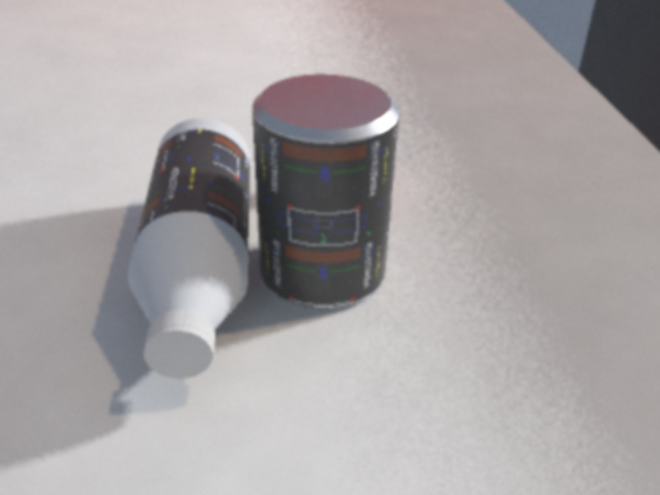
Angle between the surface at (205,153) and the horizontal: 11 degrees
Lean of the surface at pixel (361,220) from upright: 0 degrees
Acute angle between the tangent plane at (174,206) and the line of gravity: 77 degrees
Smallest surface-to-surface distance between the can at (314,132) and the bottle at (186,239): 0.2 inches
